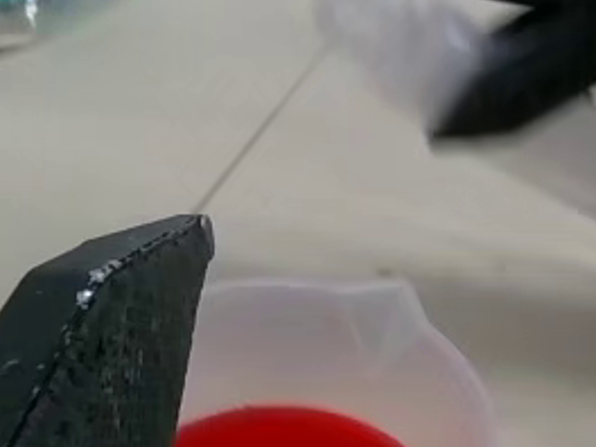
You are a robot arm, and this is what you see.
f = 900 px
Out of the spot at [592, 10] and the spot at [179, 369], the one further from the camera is the spot at [592, 10].
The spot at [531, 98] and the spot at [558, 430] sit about 132 mm from each other.
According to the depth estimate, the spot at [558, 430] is 317 mm from the camera.
